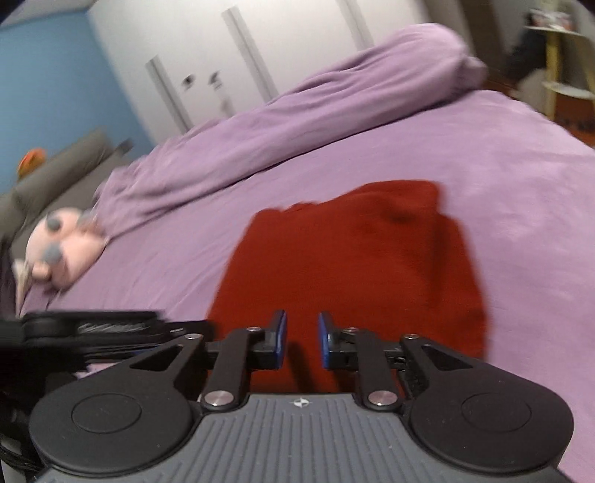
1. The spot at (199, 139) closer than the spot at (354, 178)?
no
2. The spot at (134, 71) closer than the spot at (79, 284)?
no
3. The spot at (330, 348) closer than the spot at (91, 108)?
yes
